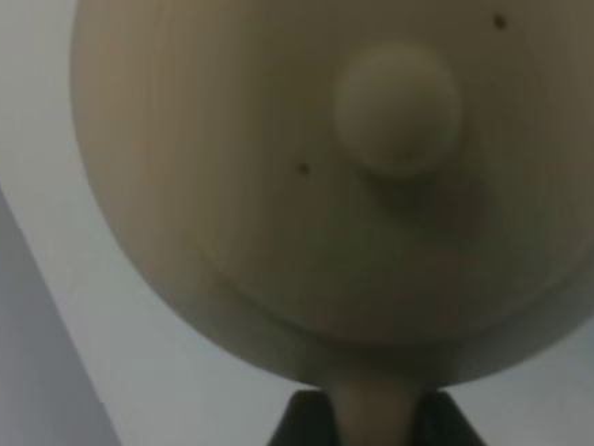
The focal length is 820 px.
the spot at pixel <42, 118> depth value (inches): 12.3
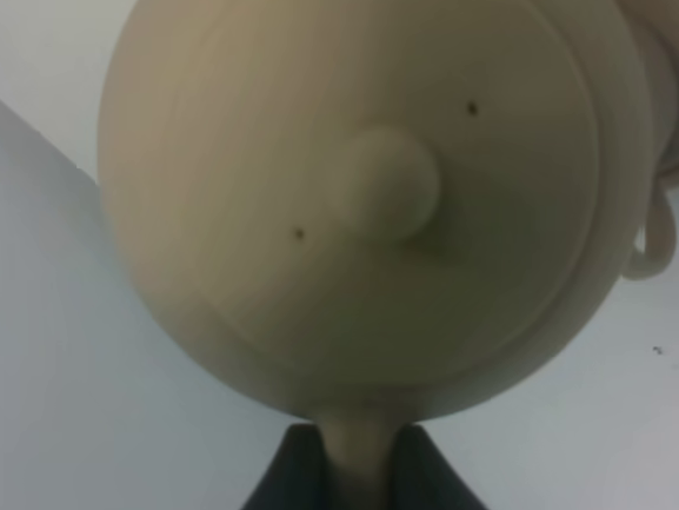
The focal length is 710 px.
the spot at pixel <127, 298> depth value (inches): 14.0
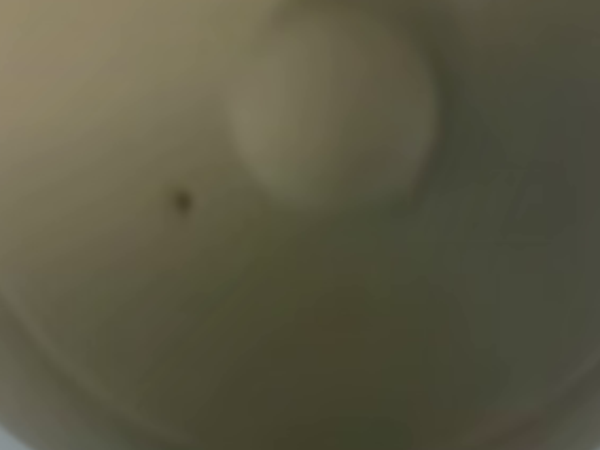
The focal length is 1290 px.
the spot at pixel <64, 162> depth value (inches): 3.6
